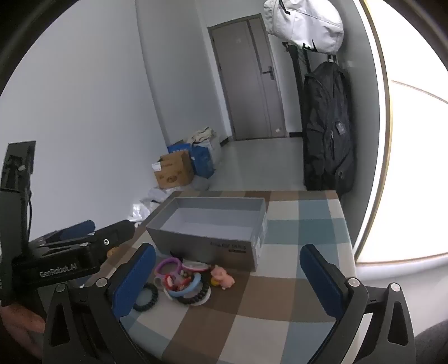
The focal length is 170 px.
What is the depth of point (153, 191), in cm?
124.1
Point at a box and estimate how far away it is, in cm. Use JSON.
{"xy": [173, 171], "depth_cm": 121.2}
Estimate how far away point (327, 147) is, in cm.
42.2
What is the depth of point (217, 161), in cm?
173.9
